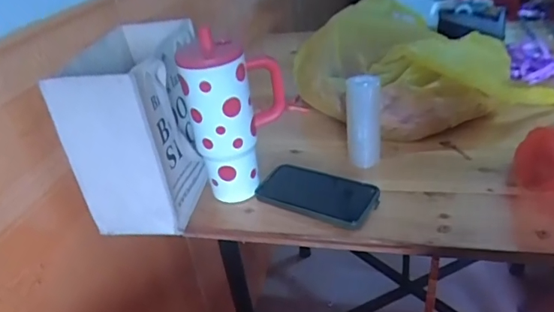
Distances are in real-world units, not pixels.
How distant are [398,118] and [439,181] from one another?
13.5 cm

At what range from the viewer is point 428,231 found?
561 millimetres

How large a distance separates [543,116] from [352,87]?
1.186 feet

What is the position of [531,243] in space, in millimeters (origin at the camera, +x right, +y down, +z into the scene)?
(287, 99, 517)

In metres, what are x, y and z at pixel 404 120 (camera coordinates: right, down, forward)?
(0.202, -0.056, 0.721)

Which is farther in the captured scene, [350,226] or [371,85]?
[371,85]

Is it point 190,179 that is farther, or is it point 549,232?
point 190,179

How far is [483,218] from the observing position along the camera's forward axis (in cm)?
56.0

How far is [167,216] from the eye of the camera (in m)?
0.590

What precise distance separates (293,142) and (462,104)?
27.9 cm

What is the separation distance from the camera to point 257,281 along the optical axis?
1450 millimetres

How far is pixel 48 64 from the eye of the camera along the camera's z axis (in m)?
0.591

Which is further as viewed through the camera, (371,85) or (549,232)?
(371,85)

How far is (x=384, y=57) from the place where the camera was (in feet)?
2.445

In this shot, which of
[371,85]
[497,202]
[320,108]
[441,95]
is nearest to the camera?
[497,202]

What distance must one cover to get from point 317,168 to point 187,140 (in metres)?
0.193

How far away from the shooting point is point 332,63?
823mm

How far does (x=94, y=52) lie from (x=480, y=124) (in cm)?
61.4

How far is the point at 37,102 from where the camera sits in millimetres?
557

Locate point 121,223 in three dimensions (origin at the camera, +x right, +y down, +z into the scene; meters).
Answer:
(-0.204, 0.088, 0.601)

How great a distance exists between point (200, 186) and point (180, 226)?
0.285 ft

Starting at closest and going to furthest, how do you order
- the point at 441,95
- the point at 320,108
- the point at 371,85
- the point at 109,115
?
the point at 109,115
the point at 371,85
the point at 441,95
the point at 320,108

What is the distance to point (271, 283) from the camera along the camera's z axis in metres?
1.450
